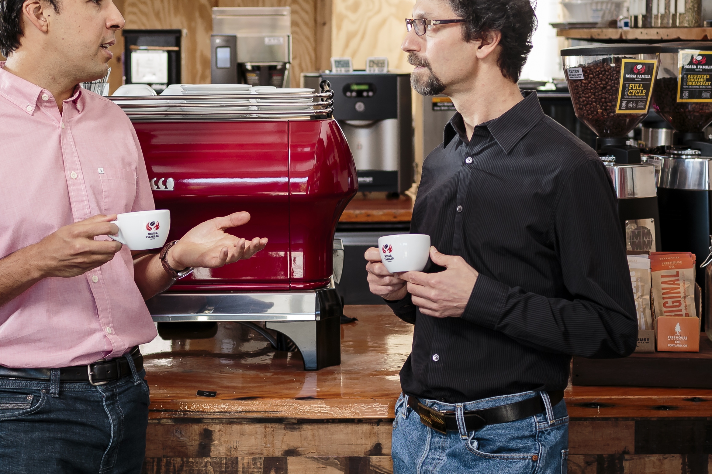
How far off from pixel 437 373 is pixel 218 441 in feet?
2.03

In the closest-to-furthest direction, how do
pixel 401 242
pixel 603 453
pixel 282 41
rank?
1. pixel 401 242
2. pixel 603 453
3. pixel 282 41

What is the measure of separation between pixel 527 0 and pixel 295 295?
33.1 inches

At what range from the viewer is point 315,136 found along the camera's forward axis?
7.37ft

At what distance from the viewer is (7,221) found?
169 centimetres

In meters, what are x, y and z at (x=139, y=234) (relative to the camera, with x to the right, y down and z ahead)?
(-0.31, 0.00, 1.58)

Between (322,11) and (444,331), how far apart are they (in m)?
3.94

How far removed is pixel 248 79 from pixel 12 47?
1.89 m

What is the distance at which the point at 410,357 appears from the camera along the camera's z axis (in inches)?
69.7

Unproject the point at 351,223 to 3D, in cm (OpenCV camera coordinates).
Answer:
(-2, -4, 357)

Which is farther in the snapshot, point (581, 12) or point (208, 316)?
point (581, 12)

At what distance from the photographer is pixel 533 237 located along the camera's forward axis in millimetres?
1668

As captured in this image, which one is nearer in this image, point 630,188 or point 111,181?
point 111,181

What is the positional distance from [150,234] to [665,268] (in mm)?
1084

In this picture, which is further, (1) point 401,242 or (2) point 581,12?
(2) point 581,12

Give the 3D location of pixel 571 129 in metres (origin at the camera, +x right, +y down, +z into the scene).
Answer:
(0.75, -0.38, 3.94)

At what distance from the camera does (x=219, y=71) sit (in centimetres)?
358

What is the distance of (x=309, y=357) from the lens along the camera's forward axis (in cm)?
234

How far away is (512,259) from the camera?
1.69 meters

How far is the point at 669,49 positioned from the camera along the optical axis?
302 centimetres

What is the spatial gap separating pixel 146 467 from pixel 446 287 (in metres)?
0.83

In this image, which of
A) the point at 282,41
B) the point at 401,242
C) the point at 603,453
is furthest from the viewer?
the point at 282,41

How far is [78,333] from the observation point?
5.72 feet
